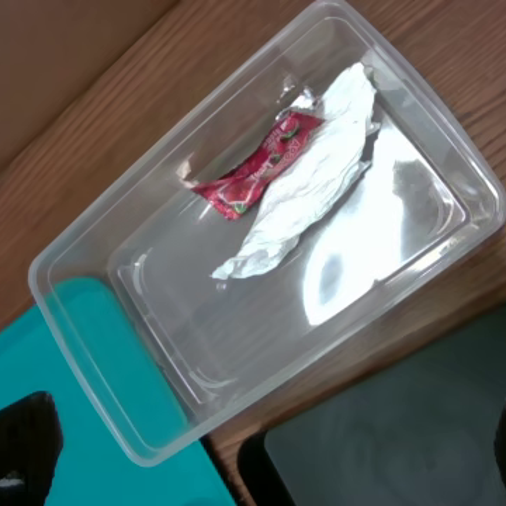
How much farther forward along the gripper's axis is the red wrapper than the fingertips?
0.301 meters.

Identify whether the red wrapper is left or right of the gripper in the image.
Left.

